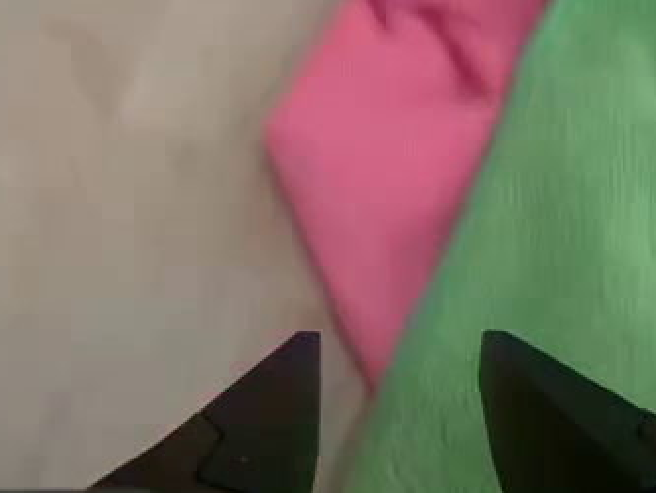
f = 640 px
Before approaching the pink towel seen at 383,123, how far must I move horizontally and vertically to be lined up? A rough figure will do. -> 0 centimeters to the left, 3 centimeters up.
The pink towel seen at 383,123 — how far ahead of the fingertips along the approach axis? A rough figure will do. -> 6 centimeters.
